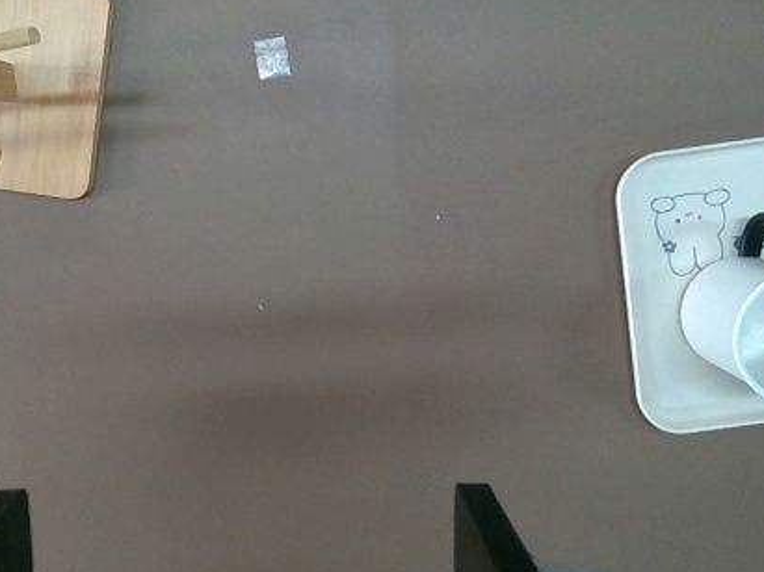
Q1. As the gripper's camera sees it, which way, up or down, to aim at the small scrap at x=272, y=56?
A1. up

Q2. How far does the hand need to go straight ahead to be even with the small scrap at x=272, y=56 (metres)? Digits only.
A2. 0.399

